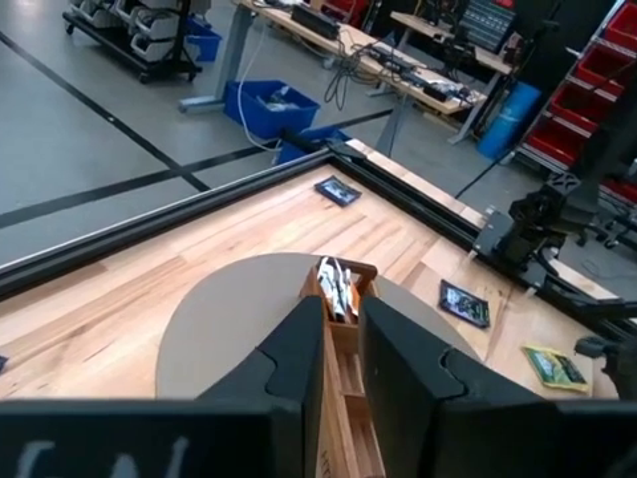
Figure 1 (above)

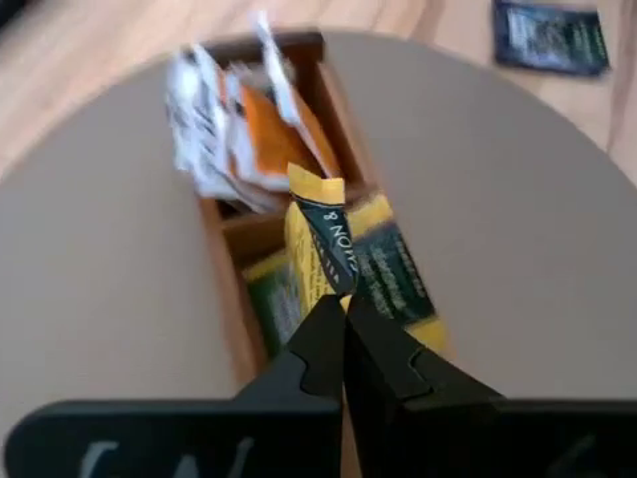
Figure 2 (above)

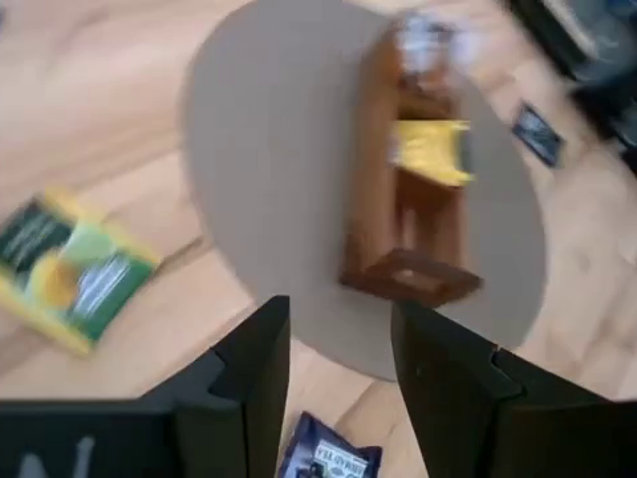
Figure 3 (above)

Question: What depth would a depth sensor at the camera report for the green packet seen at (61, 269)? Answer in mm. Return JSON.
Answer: {"estimate_mm": 225}

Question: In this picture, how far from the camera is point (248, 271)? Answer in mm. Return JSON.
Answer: {"estimate_mm": 280}

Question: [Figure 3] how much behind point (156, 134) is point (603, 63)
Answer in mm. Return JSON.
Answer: {"estimate_mm": 340}

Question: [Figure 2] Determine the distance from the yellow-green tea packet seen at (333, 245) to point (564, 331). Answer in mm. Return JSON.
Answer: {"estimate_mm": 153}

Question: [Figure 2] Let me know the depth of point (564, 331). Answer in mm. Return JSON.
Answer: {"estimate_mm": 212}

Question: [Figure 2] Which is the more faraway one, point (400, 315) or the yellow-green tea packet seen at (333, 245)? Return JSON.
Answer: {"estimate": "point (400, 315)"}

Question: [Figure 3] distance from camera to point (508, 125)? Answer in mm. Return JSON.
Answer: {"estimate_mm": 502}

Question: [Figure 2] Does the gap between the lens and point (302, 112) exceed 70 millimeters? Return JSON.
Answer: {"estimate": true}

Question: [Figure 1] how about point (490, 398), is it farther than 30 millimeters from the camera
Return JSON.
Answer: {"estimate": true}

